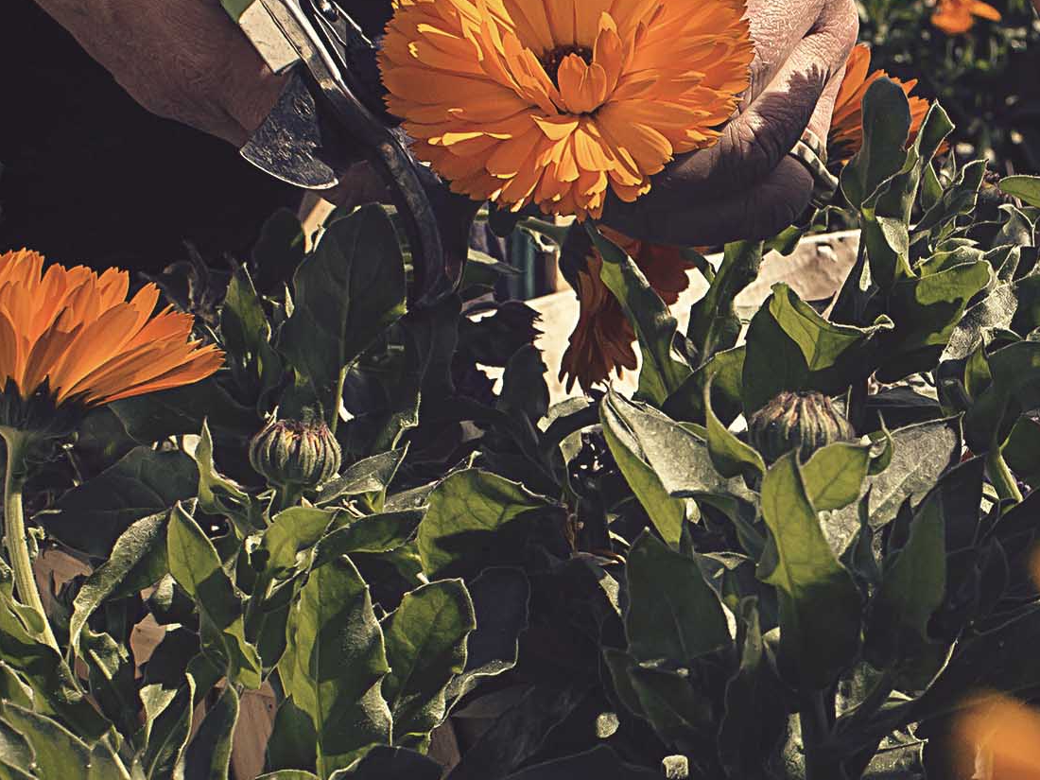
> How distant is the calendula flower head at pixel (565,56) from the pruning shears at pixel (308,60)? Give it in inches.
5.2 in
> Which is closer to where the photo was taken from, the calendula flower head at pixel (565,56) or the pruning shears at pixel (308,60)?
the calendula flower head
